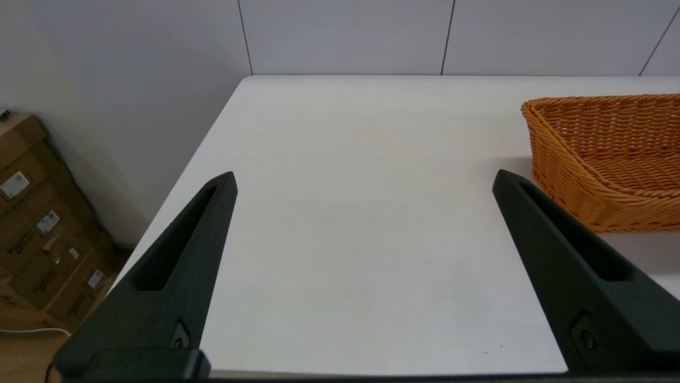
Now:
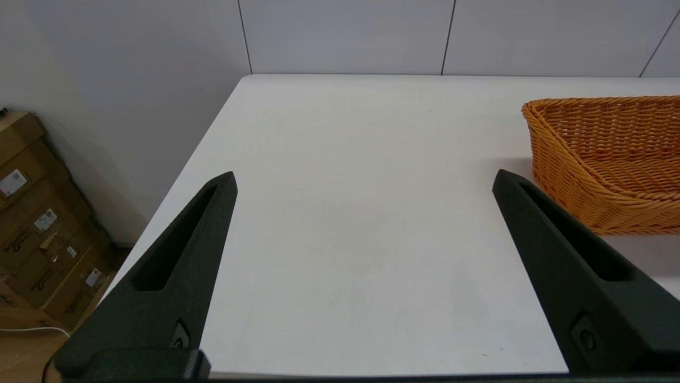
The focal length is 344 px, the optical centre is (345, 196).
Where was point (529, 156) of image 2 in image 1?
[529, 155]
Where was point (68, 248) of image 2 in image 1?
[70, 249]
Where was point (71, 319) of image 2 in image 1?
[73, 320]
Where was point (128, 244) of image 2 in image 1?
[130, 246]
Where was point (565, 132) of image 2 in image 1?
[564, 130]
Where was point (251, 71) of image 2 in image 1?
[251, 72]
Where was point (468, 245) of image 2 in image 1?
[468, 244]
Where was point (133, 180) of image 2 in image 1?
[135, 181]
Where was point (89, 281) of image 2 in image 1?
[91, 282]
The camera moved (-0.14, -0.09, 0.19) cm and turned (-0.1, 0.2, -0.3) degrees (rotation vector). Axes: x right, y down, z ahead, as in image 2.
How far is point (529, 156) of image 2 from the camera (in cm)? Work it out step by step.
Match in image 1: (529, 155)
Lens distortion: small
Corrected for the turn = (529, 155) rotated by (0.1, -0.2, 0.3) degrees = (528, 155)
Disparity in x = 528 − 529 = -1 px, too small to triangulate
Estimated depth ≈ 50.7 cm
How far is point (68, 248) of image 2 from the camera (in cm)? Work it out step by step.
Match in image 1: (70, 249)
Lens distortion: small
Corrected for the turn = (70, 249) rotated by (0.1, -0.2, 0.3) degrees = (68, 247)
Disparity in y = 247 − 248 = -1 px, too small to triangulate
Estimated depth ≈ 98.2 cm
